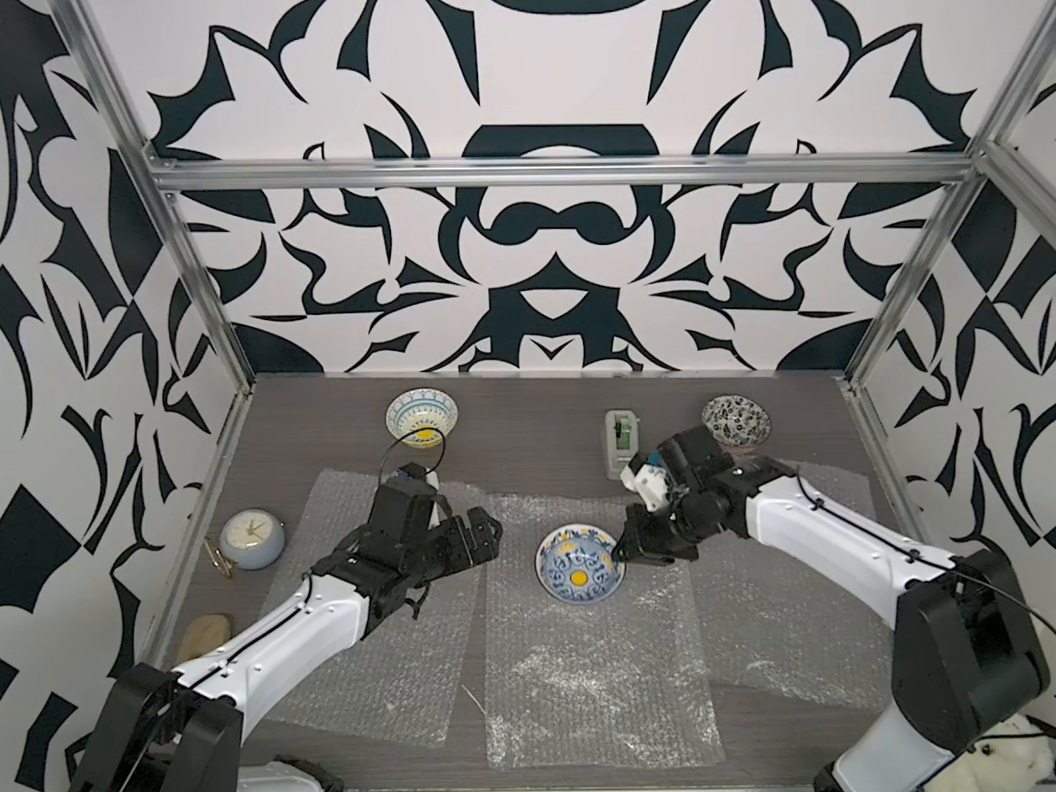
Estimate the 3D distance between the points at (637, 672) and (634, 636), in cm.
4.9
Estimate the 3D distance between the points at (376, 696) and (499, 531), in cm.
27.3
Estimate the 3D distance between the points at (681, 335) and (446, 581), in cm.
63.0
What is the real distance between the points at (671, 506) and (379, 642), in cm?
44.6
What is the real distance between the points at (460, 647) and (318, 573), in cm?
34.0
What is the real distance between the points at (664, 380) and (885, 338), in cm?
39.8
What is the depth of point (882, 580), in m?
0.506
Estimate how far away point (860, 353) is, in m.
1.224
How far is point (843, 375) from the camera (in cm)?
126.6
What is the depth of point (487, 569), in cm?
96.2
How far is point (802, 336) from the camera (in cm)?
121.1
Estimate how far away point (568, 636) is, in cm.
89.9
